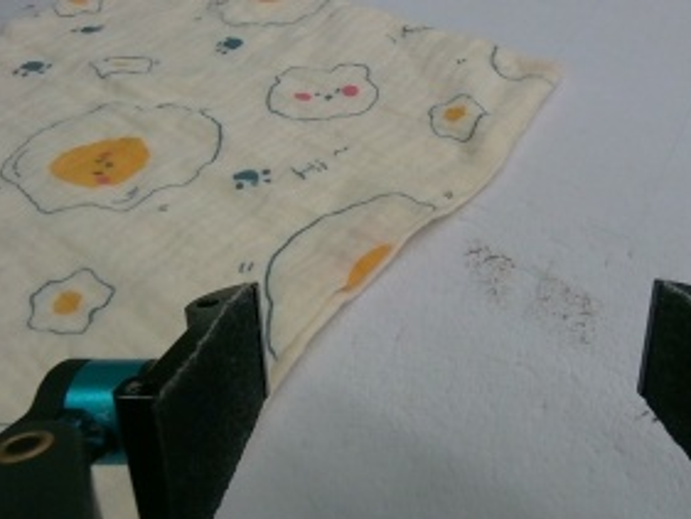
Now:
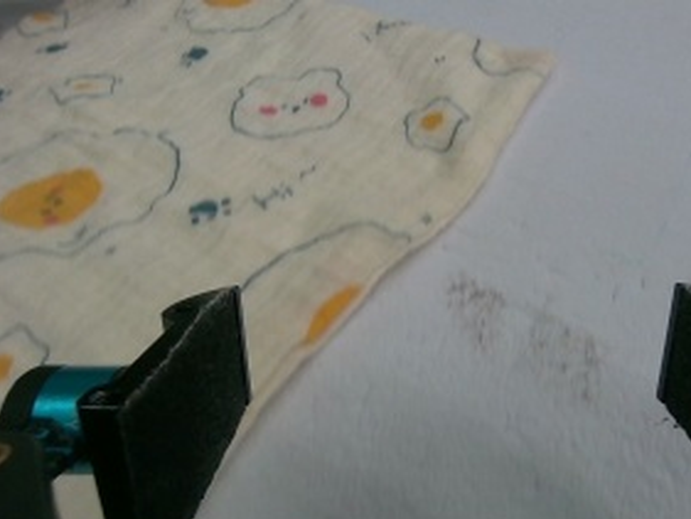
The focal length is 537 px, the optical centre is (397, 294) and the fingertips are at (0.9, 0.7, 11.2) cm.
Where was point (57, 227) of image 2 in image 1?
[110, 186]
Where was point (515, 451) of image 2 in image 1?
[526, 379]
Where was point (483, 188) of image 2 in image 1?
[499, 173]
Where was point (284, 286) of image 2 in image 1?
[323, 243]
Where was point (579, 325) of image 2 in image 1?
[577, 285]
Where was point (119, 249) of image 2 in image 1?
[170, 207]
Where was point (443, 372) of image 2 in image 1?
[464, 317]
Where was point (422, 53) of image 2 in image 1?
[445, 55]
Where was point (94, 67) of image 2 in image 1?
[131, 49]
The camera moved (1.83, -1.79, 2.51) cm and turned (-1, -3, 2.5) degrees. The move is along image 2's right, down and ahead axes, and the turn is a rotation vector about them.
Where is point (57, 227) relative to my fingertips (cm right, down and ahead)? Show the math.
Match in image 1: (110, 186)
Lens distortion: small
Without the rotation = (110, 186) rotated by (1, 3, -2.5) degrees = (140, 191)
Parallax in x = 140 - 57 = 83 px
Pixels from centre = 140 - 397 = -257 px
Depth = (focal length * move right - pixels from centre * move ahead) / parallax = (537 * 1.83 - (-257) * 2.51) / 83 = (982.71 - (-645.07)) / 83 = 1627.78 / 83 = 19.6 cm
Right of the camera = (x - centre x) * depth / focal length = (57 - 397) * 19.6 / 537 = -12.4 cm
Down from the camera = (y - centre y) * depth / focal length = (227 - 294) * 19.6 / 537 = -2.4 cm
From the fingertips = (right, down, depth) - fingertips = (-12.4, -2.4, 19.6) - (0.9, 0.7, 11.2) = (-13.3, -3.1, 8.4) cm
Between the fingers? no
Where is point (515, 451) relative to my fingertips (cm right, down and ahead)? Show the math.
Match in image 1: (526, 379)
Lens distortion: small
Without the rotation = (526, 379) rotated by (1, 3, -2.5) degrees = (559, 364)
Parallax in y = 364 - 451 = -87 px
Pixels from centre = 364 - 294 = 70 px
Depth = (focal length * move down - pixels from centre * move ahead) / parallax = (537 * (-1.79) - 70 * 2.51) / (-87) = (-961.23 - 175.7) / (-87) = -1136.93 / (-87) = 13.1 cm
Right of the camera = (x - centre x) * depth / focal length = (515 - 397) * 13.1 / 537 = 2.9 cm
Down from the camera = (y - centre y) * depth / focal length = (451 - 294) * 13.1 / 537 = 3.8 cm
From the fingertips = (right, down, depth) - fingertips = (2.9, 3.8, 13.1) - (0.9, 0.7, 11.2) = (2.0, 3.1, 1.9) cm
Between the fingers? no
